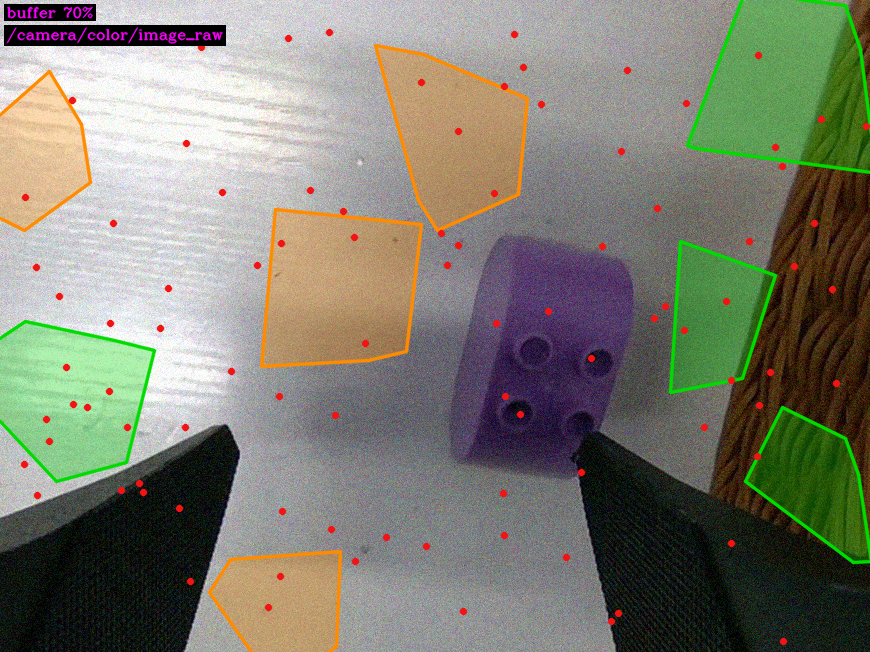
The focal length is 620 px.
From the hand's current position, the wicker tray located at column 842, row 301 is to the right.
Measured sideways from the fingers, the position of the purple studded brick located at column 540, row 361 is 3 cm right.
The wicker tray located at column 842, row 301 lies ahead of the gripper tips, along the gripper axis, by 3 cm.
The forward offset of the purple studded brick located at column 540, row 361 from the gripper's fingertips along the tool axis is 1 cm.
